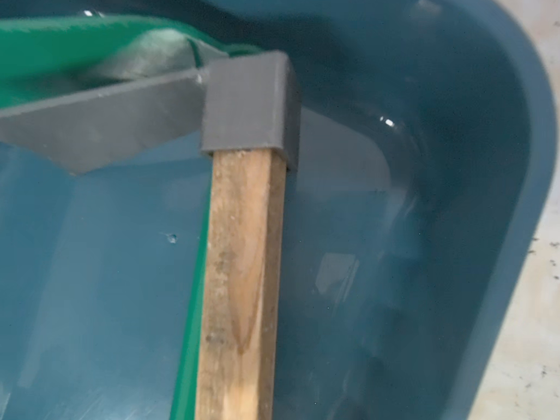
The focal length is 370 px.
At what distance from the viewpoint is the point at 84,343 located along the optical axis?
0.606ft

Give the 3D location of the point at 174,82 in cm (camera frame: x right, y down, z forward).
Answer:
(-3.6, -4.0, 12.4)

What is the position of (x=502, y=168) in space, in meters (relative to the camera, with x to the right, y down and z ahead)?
(0.072, -0.012, 0.125)

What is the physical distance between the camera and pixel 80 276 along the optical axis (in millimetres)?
186

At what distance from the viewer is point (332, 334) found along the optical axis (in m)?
0.178

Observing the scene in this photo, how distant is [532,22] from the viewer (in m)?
0.186

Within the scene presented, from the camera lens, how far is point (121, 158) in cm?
17.6

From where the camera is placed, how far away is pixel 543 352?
17.5 centimetres

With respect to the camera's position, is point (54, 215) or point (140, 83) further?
point (54, 215)

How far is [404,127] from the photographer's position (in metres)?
0.178

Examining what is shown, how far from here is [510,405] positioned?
17.5cm

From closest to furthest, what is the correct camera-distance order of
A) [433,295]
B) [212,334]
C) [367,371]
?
1. [212,334]
2. [433,295]
3. [367,371]

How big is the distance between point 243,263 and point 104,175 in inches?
4.56

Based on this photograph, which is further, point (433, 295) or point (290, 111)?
point (433, 295)

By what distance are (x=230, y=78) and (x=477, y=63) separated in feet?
0.256

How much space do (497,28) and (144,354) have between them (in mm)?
191

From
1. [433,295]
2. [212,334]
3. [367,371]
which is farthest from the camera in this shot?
[367,371]

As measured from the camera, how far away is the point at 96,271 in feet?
0.610

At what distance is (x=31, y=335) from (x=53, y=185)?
7.7 cm

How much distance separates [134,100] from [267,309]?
0.084m

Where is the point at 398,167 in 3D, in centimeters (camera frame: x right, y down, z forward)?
(5.5, -1.8, 18.0)

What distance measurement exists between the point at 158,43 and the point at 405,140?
11.6cm
